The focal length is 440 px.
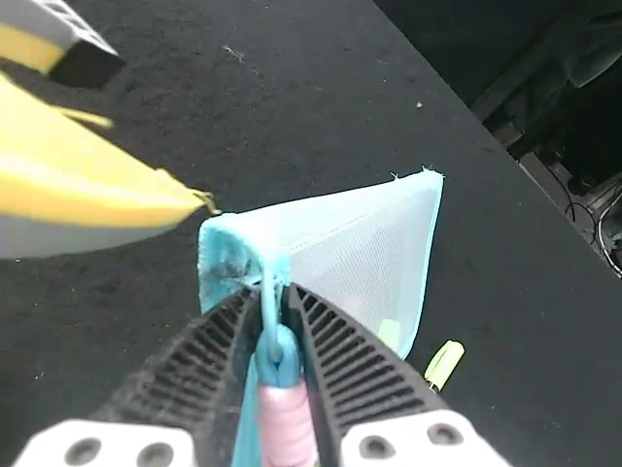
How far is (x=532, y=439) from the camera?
331 mm

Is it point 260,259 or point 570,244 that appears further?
point 570,244

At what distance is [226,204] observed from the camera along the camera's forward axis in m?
0.32

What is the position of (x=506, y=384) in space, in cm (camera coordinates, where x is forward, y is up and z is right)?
(34.2, -11.7, 14.6)

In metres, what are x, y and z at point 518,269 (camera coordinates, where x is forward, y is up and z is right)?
(0.390, -0.031, 0.177)

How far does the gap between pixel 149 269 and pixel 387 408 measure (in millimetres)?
233

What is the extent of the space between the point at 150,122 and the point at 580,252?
0.40 meters

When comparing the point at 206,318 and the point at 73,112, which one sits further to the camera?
the point at 73,112

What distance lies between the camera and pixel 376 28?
1.465 ft

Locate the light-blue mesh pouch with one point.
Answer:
[360,258]

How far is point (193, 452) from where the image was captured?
7.5 cm

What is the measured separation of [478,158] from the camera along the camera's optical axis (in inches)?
16.70

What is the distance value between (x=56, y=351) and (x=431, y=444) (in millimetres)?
246

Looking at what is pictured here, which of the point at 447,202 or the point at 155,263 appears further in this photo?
the point at 447,202

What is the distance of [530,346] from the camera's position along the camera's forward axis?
362mm

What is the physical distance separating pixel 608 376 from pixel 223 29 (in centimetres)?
44.7

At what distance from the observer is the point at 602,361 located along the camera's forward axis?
376 mm

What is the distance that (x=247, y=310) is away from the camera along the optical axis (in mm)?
116
